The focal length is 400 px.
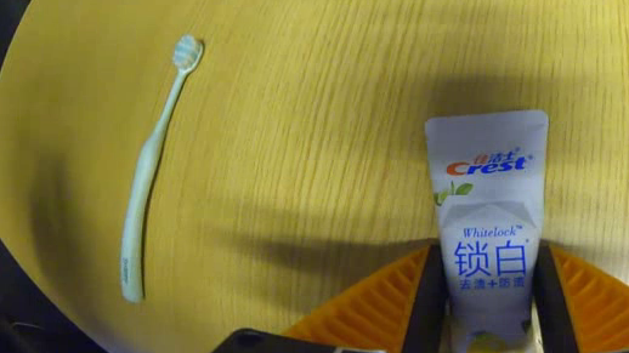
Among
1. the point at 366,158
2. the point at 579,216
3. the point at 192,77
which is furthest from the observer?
the point at 192,77

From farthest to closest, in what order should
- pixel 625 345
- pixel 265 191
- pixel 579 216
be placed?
pixel 265 191, pixel 579 216, pixel 625 345

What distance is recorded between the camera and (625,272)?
0.375 ft

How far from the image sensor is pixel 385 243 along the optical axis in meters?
0.159

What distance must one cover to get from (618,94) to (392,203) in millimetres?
110

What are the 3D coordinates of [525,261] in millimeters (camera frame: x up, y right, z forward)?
(-36, 66, 115)

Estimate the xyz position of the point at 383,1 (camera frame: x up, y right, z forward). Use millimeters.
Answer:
(98, 30, 175)

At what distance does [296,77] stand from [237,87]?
37mm

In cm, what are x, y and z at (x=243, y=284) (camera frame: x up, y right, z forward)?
(-6.1, -4.0, 18.9)

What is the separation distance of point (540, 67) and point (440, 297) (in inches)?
4.55

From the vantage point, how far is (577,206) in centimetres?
12.6

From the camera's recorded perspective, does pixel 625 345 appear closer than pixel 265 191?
Yes

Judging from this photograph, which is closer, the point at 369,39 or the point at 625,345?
the point at 625,345

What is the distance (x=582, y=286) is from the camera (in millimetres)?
101

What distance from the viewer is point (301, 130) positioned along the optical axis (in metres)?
0.183

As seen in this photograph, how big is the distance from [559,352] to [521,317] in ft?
0.119

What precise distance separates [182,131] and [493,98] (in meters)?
0.169

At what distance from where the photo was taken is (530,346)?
116mm

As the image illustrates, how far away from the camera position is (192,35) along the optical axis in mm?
230

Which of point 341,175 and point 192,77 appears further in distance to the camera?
point 192,77

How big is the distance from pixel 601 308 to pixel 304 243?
12.2 cm

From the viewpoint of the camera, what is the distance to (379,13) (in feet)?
0.574

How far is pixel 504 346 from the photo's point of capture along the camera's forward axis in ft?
0.386
